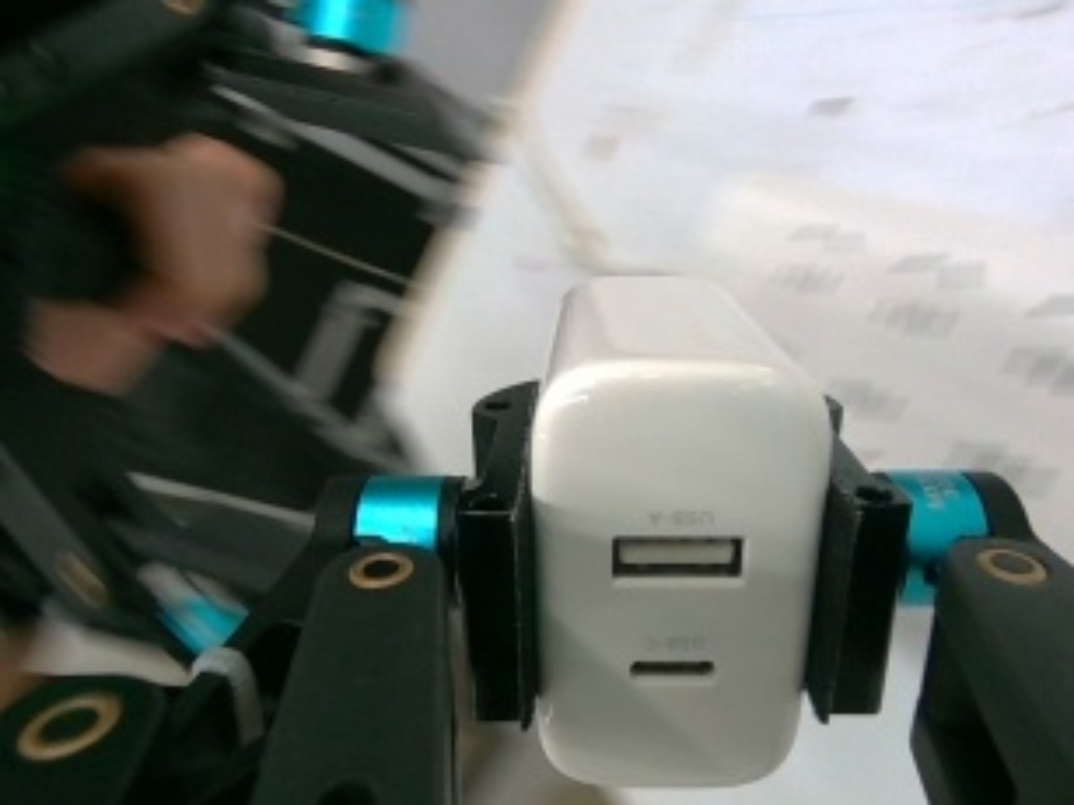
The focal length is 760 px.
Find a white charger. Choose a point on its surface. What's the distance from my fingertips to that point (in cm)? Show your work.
Where the fingertips would meet: pixel (629, 442), depth ≈ 11.2 cm
White charger: pixel (680, 446), depth ≈ 7.7 cm
Ahead = object depth - fingertip depth = 7.7 - 11.2 = -3.5 cm
Right of the fingertips ≈ 0.2 cm
Down from the fingertips ≈ -0.2 cm
Distance = √(ahead² + right² + down²) = √((-3.5)² + 0.2² + (-0.2)²) = 3.5 cm
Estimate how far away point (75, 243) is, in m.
0.139
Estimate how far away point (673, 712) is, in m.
0.086
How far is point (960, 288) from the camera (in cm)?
19.4
